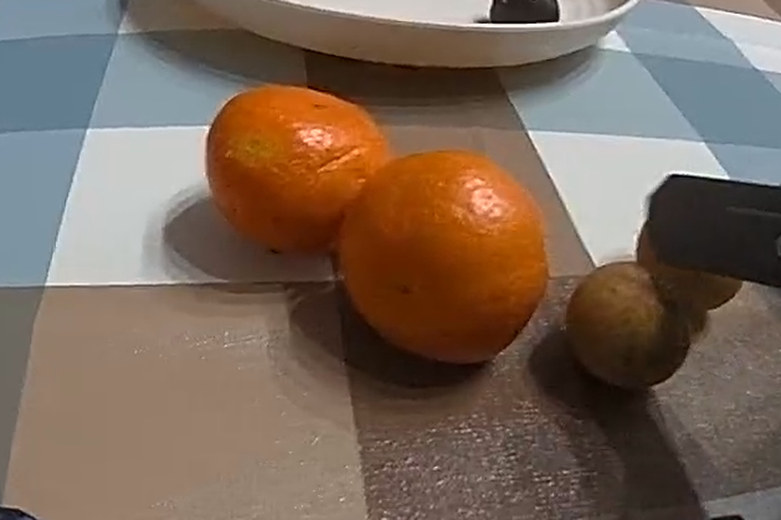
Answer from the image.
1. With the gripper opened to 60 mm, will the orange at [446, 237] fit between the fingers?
Yes.
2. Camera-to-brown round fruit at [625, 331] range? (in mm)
Approx. 143 mm.
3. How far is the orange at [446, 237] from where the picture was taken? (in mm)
Approx. 136 mm.
